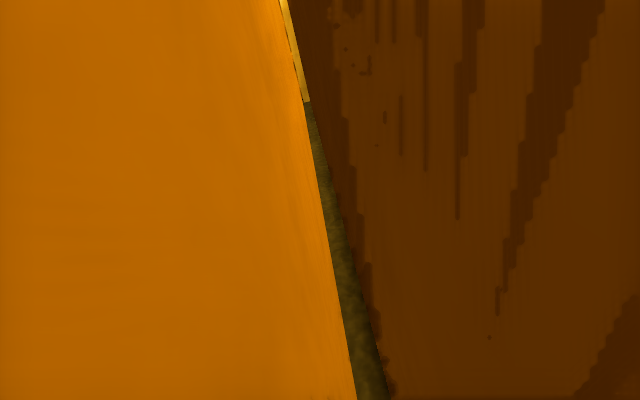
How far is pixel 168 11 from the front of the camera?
0.657 ft

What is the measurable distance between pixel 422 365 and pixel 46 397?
12.22 inches

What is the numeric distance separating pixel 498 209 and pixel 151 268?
12.1 cm

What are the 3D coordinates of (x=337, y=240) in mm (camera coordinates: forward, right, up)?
(2012, 108, -250)

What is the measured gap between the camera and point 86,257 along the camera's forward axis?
0.091m

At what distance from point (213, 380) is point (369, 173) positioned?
0.267m

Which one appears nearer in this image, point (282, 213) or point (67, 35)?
point (67, 35)

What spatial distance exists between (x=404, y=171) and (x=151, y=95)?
146 millimetres

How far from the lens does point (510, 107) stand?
8.3cm

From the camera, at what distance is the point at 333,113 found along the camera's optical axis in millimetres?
706

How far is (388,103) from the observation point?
8.13 inches

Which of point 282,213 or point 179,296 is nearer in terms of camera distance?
point 179,296

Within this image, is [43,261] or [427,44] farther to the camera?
[427,44]

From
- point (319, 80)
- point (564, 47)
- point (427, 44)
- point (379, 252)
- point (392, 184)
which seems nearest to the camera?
point (564, 47)

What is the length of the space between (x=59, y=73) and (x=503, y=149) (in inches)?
5.16

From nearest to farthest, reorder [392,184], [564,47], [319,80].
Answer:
[564,47] → [392,184] → [319,80]

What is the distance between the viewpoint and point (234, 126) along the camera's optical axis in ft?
0.984

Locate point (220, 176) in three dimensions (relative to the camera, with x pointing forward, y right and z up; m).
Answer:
(0.226, -0.069, 0.016)

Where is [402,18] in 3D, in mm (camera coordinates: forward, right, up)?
(145, 37, 81)

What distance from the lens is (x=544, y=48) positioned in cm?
6.7

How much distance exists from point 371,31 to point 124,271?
0.190 meters

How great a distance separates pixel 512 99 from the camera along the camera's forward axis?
8.1 cm

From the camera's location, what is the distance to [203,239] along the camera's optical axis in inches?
6.81
